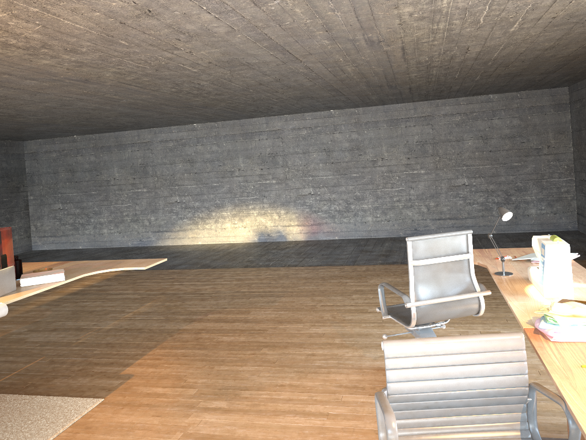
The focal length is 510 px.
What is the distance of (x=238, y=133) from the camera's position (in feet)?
34.8

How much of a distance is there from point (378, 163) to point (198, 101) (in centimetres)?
411

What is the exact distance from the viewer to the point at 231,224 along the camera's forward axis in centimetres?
1091

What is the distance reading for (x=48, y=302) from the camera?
648 centimetres

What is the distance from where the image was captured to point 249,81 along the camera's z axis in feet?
19.5

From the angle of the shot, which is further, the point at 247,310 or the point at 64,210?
the point at 64,210

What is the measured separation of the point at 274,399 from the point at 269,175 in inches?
294

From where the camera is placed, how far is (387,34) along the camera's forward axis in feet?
13.5

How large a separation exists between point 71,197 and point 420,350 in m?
11.5

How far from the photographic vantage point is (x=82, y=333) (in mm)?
5106

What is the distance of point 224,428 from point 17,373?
2099mm

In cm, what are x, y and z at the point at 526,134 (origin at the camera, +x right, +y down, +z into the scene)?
(430, -156, 926)

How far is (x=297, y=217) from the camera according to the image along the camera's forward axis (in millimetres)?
10531

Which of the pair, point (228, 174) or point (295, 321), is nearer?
point (295, 321)

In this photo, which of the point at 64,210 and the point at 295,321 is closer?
the point at 295,321

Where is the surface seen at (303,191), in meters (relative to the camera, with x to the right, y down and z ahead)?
(0.21, -0.58, 10.44)

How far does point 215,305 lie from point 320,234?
194 inches

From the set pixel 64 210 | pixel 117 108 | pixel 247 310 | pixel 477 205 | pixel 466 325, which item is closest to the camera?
pixel 466 325

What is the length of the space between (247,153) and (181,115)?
2.02 m

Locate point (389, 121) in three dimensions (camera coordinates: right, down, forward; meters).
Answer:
(1.88, -1.92, 9.83)

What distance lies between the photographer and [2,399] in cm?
369

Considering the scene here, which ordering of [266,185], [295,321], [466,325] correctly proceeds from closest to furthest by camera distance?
[466,325] < [295,321] < [266,185]

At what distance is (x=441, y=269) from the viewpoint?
123 inches
